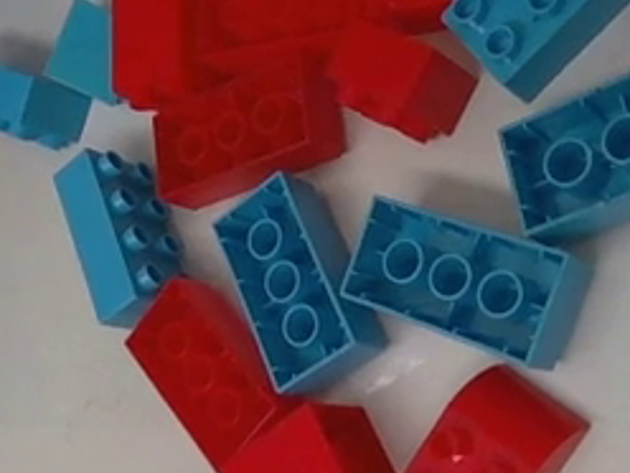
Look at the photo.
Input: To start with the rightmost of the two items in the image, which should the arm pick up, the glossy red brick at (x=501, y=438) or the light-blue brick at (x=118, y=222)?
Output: the glossy red brick
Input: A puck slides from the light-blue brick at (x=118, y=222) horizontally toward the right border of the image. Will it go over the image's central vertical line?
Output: yes
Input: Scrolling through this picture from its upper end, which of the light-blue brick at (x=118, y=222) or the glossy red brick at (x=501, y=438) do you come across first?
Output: the light-blue brick
